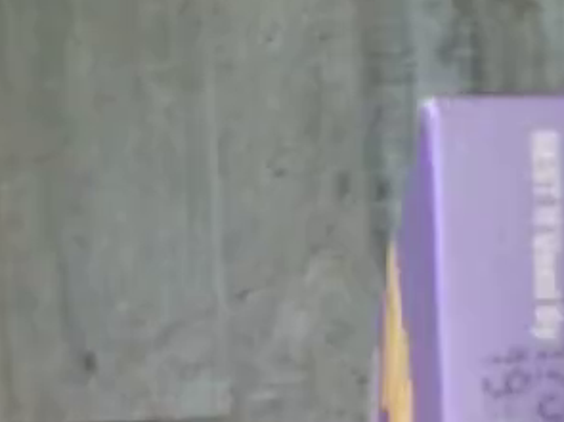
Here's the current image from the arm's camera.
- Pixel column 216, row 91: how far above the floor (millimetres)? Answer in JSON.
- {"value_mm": 0}
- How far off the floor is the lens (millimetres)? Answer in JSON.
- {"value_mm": 443}
